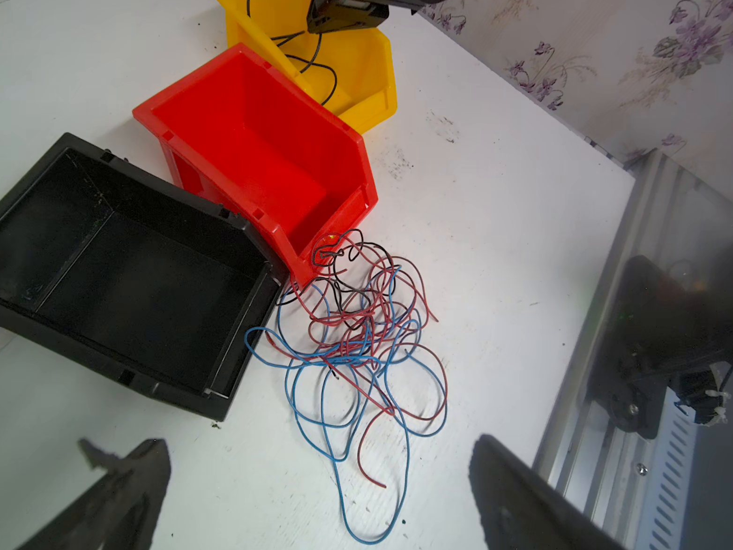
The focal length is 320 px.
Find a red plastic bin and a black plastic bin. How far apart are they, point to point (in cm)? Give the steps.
Red plastic bin: at (262, 152), depth ≈ 33.8 cm
Black plastic bin: at (105, 263), depth ≈ 26.7 cm
Difference in the image plane ≈ 16.4 cm
Depth difference = 33.8 − 26.7 = 7.1 cm
Straight-line distance = √(difference in the image plane² + depth difference²) = √(16.4² + 7.1²) = 17.9 cm
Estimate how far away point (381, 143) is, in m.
0.381
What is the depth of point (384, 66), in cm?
33.7
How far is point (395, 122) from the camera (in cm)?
39.8
